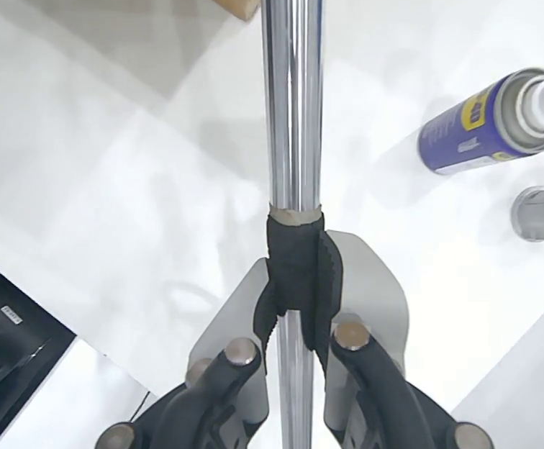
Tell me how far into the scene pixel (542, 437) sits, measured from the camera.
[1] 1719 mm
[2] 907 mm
2
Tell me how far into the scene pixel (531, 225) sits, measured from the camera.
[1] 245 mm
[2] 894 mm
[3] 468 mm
1
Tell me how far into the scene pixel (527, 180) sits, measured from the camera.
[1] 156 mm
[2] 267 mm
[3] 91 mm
2
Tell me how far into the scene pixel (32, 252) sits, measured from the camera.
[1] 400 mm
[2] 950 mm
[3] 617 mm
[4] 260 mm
4
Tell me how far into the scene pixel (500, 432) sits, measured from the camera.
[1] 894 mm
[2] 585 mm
1
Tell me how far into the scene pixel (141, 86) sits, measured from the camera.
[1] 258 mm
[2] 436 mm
1
